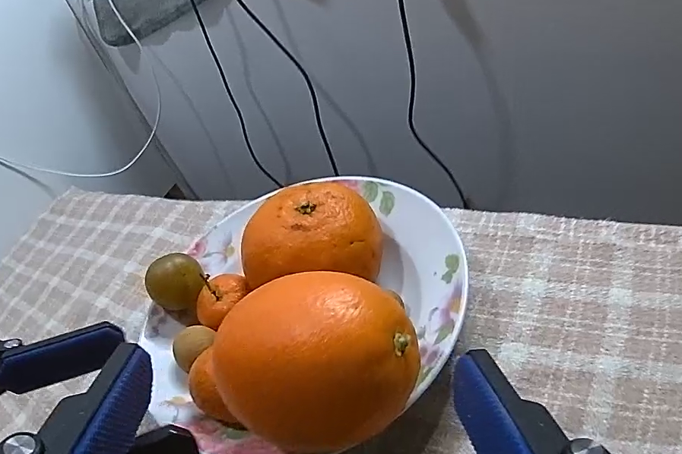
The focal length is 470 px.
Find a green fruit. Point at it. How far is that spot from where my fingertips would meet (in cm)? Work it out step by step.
Where the fingertips would meet: pixel (303, 358), depth ≈ 12.9 cm
Green fruit: pixel (175, 275), depth ≈ 24.8 cm
Forward = object depth - fingertip depth = 24.8 - 12.9 = 11.9 cm
Right of the fingertips ≈ -6.9 cm
Down from the fingertips ≈ -1.1 cm
Distance = √(forward² + right² + down²) = √(11.9² + (-6.9)² + (-1.1)²) = 13.8 cm
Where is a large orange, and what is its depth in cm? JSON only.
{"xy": [318, 351], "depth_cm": 13.5}
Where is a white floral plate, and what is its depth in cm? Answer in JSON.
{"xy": [424, 266], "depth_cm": 22.4}
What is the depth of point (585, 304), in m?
0.19
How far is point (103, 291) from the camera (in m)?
0.35
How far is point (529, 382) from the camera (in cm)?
17.9
